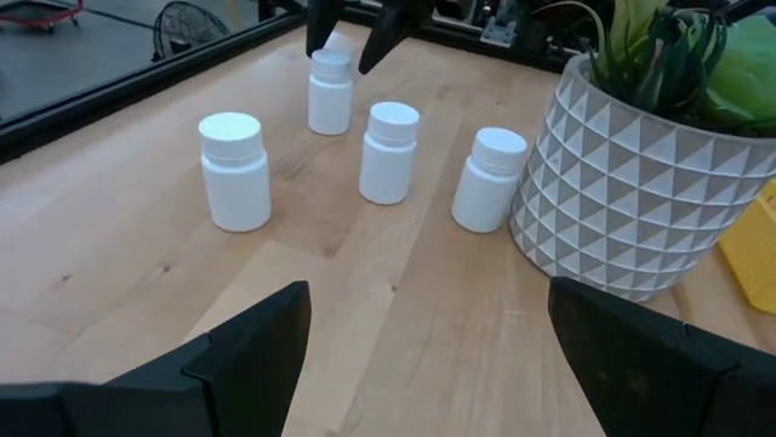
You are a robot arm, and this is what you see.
Quick sanity check: is the white faceted pot at [639, 182] closer than 400 millimeters to the end effector tips? Yes or no?
Yes.
How far forward must the end effector still travel before its fingertips come level with the bottle at [235, 169], in mm? Answer in a sentence.
That'd be 136 millimeters.
The basket at [747, 242] sideways from the fingers: how far, in mm? Answer in a sentence.
That's 264 millimeters right.
left or right for the bottle at [235, 169]
Answer in a sentence.
It's left for the bottle at [235, 169].
